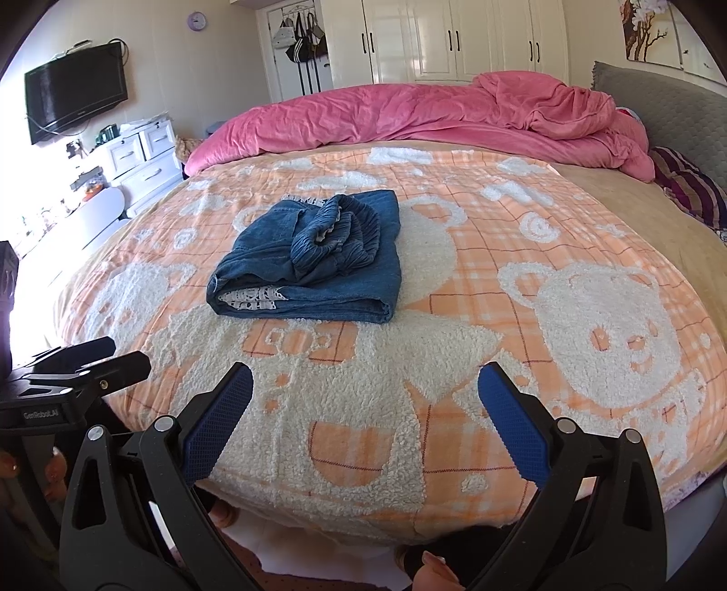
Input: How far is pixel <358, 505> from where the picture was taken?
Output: It's about 0.146 m away.
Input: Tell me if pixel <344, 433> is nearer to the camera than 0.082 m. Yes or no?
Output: no
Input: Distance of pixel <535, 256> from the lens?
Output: Roughly 0.281 m from the viewpoint.
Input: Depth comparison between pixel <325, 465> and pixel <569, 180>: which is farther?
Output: Pixel <569, 180> sits farther back.
